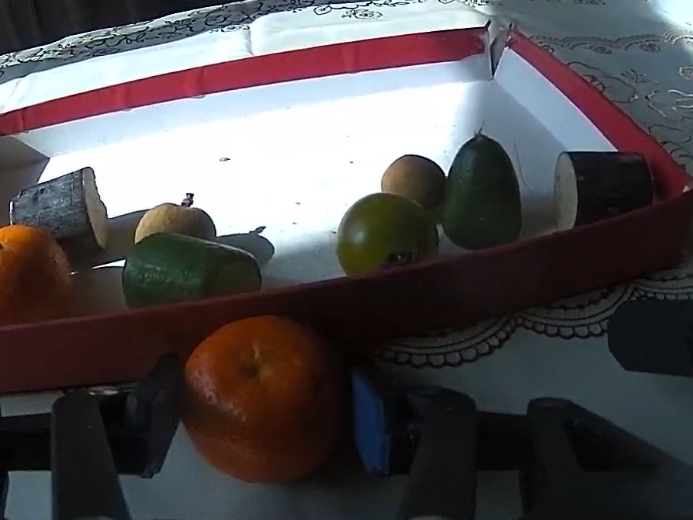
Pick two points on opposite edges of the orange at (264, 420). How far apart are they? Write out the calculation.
Real size ≈ 4.3 cm
Endpoints: (262, 483), (268, 316)
Apparent size = √((268 − 262)² + (483 − 316)²) = 167 px
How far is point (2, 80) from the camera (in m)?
0.48
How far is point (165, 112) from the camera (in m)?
0.32
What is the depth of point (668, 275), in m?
0.18
